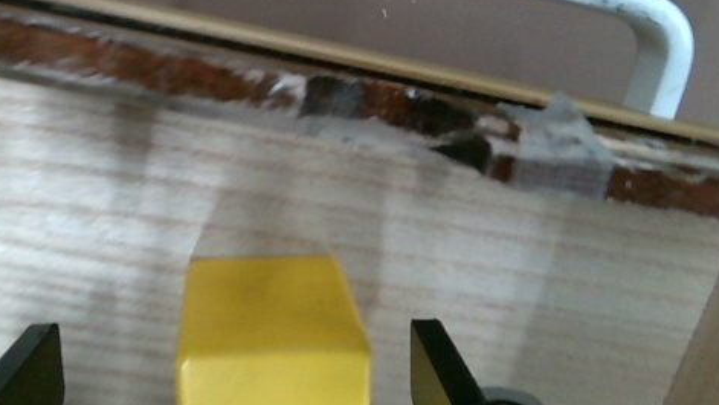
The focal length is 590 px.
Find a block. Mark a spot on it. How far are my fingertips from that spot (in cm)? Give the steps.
Where the fingertips would meet: pixel (238, 332), depth ≈ 16.4 cm
Block: pixel (274, 367), depth ≈ 14.0 cm
Ahead = object depth − fingertip depth = 14.0 − 16.4 = -2.4 cm
Right of the fingertips ≈ 1.0 cm
Down from the fingertips ≈ 0.0 cm
Straight-line distance = √(ahead² + right² + down²) = √((-2.4)² + 1.0² + 0.0²) = 2.6 cm
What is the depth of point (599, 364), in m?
0.208
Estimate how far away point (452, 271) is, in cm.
19.3
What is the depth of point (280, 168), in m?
0.180
